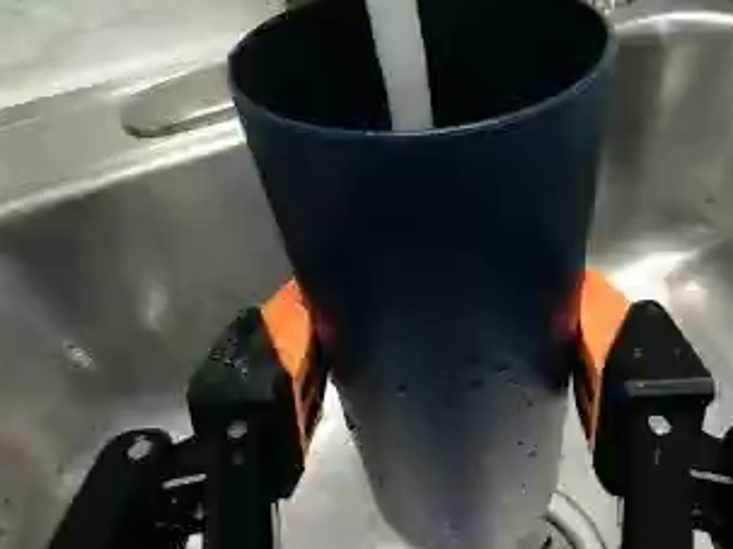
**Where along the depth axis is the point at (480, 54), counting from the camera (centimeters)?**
14

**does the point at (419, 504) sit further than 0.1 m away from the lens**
yes

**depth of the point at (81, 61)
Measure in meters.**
0.39

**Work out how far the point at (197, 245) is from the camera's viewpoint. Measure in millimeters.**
361

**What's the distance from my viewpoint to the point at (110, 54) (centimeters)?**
39

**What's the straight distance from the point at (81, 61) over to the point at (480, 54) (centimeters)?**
34

